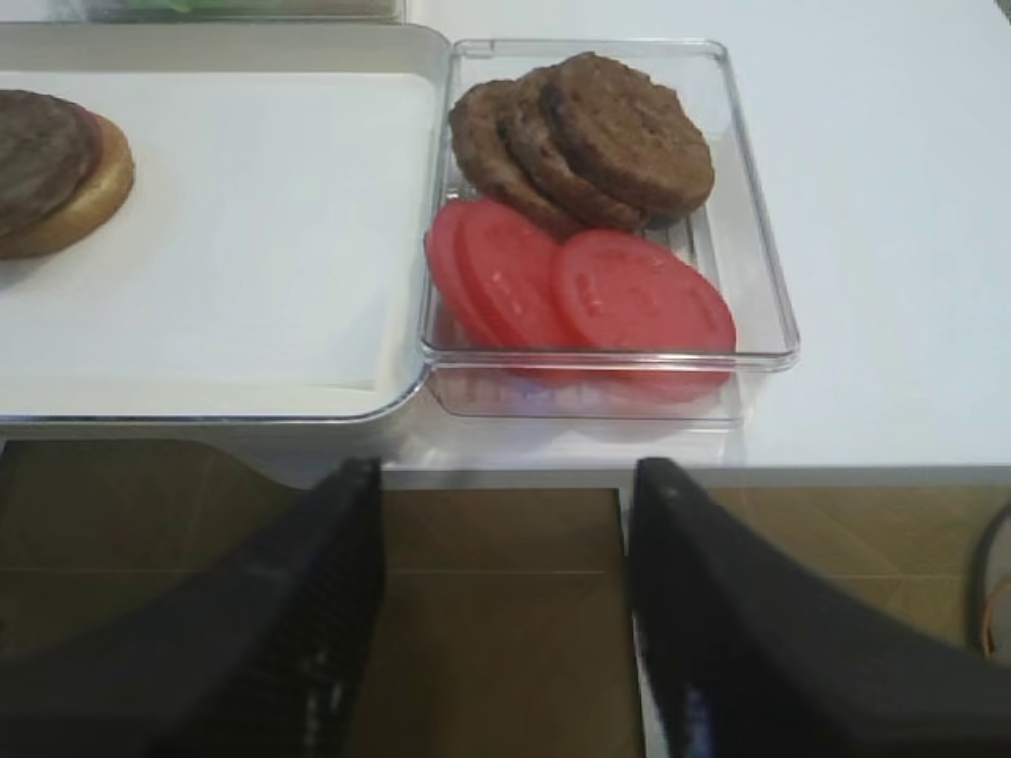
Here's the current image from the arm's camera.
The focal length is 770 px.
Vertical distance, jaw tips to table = 15.1 centimeters
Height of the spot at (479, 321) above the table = 5.3 centimeters
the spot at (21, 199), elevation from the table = 3.6 centimeters
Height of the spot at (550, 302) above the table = 3.5 centimeters
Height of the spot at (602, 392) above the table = 2.2 centimeters
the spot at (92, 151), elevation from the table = 2.6 centimeters
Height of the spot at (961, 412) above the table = 0.0 centimeters
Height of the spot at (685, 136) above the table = 2.8 centimeters
